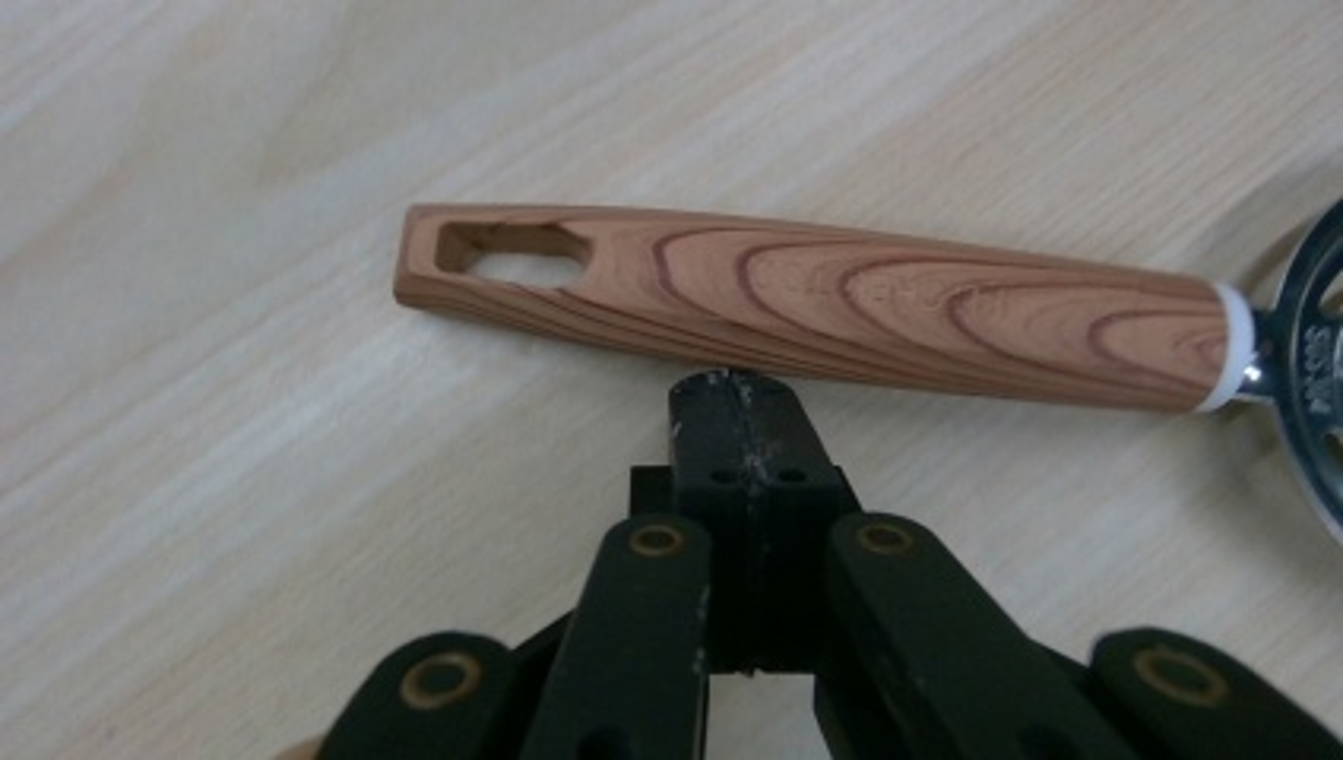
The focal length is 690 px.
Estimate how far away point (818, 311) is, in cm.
11.2
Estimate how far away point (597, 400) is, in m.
0.116
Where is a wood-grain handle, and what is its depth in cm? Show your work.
Position in the image: (825, 299)
Edge pixels: (400, 252), (1249, 352)
Span in pixels = √((1249 - 400)² + (352 - 252)²) = 855 px
True span ≈ 14.1 cm
Distance from the camera = focal length · true span / span in pixels = 690 · 14.1 / 855 = 11.4 cm
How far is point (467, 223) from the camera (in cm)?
11.4
